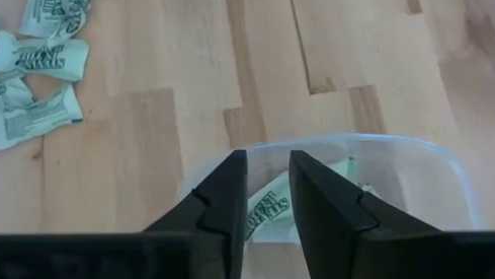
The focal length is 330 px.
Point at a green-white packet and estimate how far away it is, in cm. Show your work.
Pixel: (26, 56)
Edges: (36, 74), (40, 39)
Span in the image = √((40 - 36)² + (74 - 39)²) = 35 px
Real span ≈ 2.3 cm
Distance = focal length × real span / span in the image = 330 × 2.3 / 35 = 21.7 cm
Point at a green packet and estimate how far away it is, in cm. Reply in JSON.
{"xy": [15, 123], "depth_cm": 20.8}
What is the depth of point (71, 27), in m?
0.22
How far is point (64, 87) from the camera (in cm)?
21.5
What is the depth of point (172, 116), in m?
0.21
